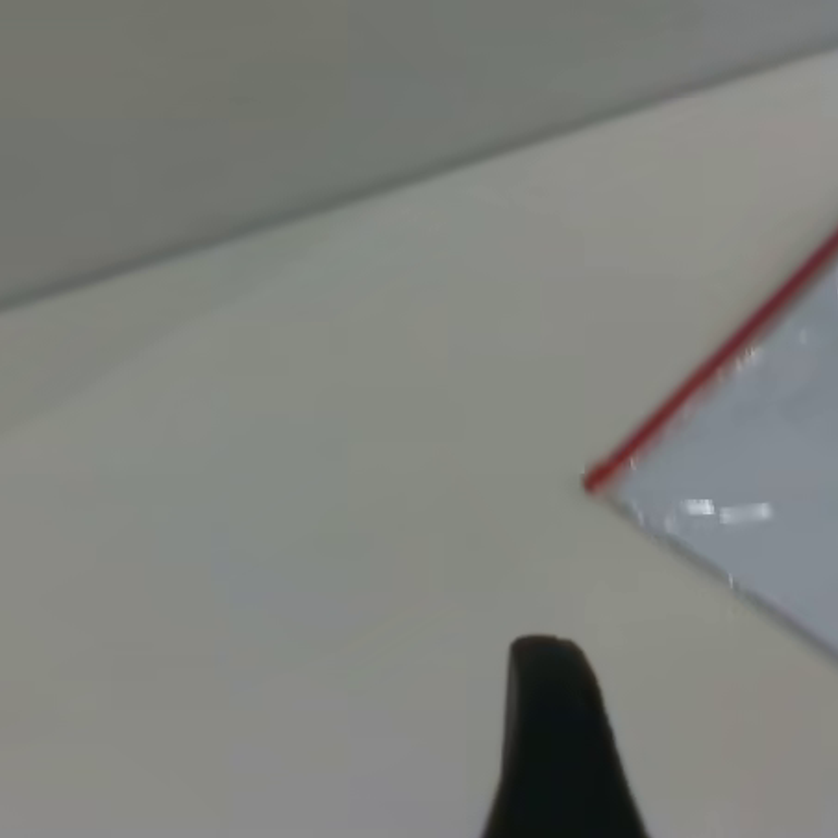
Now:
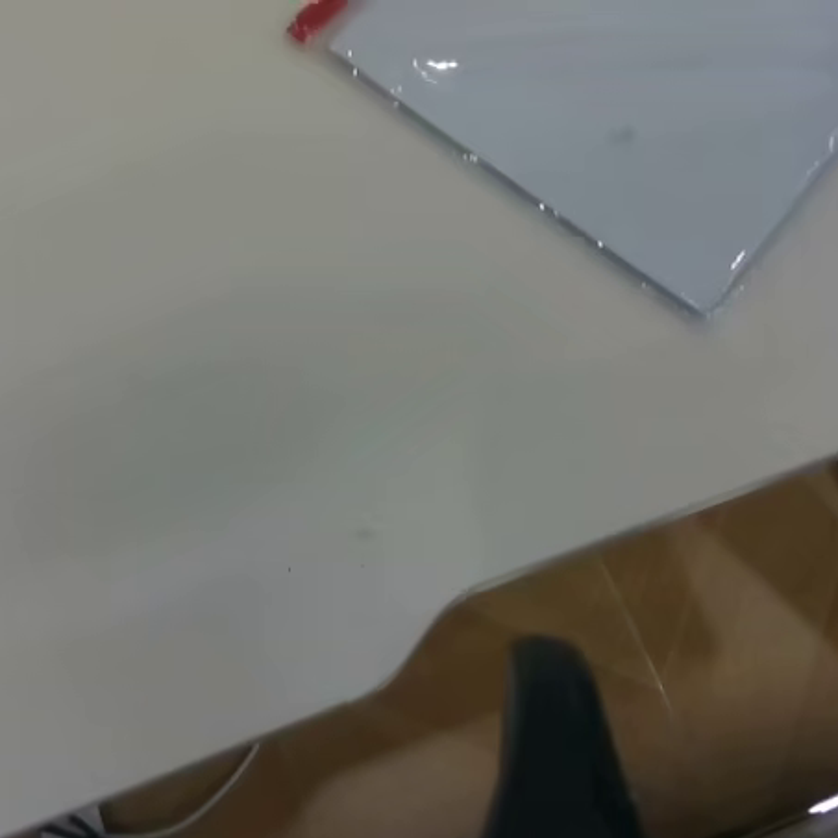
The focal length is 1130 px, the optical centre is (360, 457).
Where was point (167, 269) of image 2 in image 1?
[488, 667]
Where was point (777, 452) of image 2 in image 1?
out of view
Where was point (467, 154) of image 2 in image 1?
[726, 580]
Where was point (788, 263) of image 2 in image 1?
out of view
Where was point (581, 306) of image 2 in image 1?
[826, 707]
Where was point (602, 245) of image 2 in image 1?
out of view
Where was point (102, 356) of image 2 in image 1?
[441, 736]
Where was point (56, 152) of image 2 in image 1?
[407, 576]
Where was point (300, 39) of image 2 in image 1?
[589, 488]
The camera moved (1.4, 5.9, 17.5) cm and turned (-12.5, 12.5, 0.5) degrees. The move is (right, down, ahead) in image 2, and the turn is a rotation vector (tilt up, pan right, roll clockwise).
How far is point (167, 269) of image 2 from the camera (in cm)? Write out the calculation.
Same point in image 1: (488, 667)
Lens distortion: small
Corrected for the turn = (488, 667) rotated by (12.5, -12.5, -0.5) degrees = (240, 417)
Shift in y = 417 - 269 = 148 px
Pixels from centre = 417 - 457 = -40 px
Depth = (focal length * move down - pixels from centre * move ahead) / shift = (1130 * 5.9 - (-40) * 17.5) / 148 = (6667 - (-700)) / 148 = 7367 / 148 = 49.8 cm
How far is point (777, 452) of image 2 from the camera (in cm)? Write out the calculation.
Same point in image 1: out of view, so can't triangulate
Depth by eye ≈ 48.8 cm
